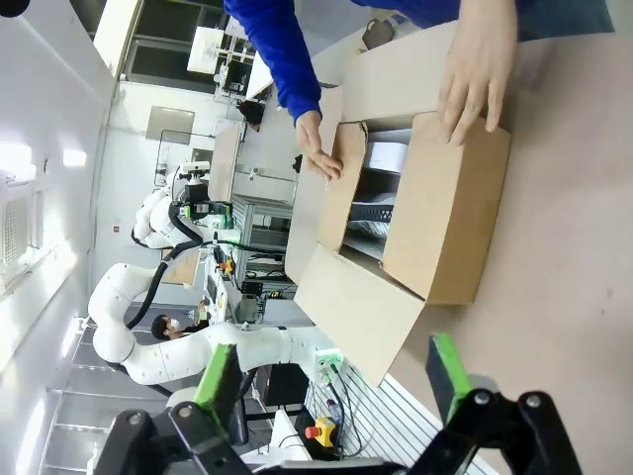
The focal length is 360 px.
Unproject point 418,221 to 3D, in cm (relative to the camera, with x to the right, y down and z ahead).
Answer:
(13.2, -3.2, 45.3)

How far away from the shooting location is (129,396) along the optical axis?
321.5cm

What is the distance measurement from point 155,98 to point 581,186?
5.725 m

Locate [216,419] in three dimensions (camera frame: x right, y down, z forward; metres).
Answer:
(-0.032, 0.056, 0.103)

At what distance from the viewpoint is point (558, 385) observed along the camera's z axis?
33.2cm

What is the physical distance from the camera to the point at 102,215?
475.7cm

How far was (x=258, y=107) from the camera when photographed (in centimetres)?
473.4

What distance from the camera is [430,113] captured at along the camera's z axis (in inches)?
17.61

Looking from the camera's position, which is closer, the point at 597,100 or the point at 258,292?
the point at 597,100

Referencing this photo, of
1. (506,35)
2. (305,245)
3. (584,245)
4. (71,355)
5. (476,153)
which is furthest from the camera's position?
(71,355)

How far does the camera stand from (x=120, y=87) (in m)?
4.501

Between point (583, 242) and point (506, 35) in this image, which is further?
point (583, 242)

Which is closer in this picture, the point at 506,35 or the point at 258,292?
the point at 506,35

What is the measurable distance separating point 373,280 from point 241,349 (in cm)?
50.0

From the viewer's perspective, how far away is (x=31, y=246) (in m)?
2.361

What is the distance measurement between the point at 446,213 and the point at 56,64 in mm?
3298

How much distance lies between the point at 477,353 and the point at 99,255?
18.522 ft

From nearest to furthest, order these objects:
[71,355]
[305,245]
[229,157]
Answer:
1. [305,245]
2. [229,157]
3. [71,355]

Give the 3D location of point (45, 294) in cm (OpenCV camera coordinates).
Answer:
(-259.8, 46.2, 272.3)

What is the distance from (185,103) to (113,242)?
244.4 centimetres

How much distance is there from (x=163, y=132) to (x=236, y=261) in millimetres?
3767

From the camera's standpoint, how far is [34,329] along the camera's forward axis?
96.23 inches

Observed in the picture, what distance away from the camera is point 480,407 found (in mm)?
90
